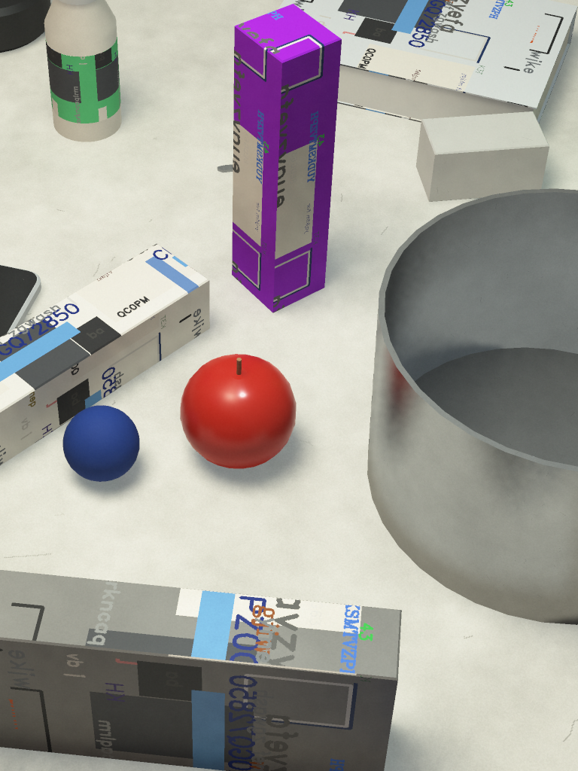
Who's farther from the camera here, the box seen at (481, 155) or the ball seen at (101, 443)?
the box
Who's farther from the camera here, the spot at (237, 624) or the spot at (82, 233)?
the spot at (82, 233)
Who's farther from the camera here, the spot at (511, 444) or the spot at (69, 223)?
the spot at (69, 223)
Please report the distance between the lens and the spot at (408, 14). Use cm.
105.9cm
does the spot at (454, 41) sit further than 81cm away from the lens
yes
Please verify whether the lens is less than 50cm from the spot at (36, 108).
no
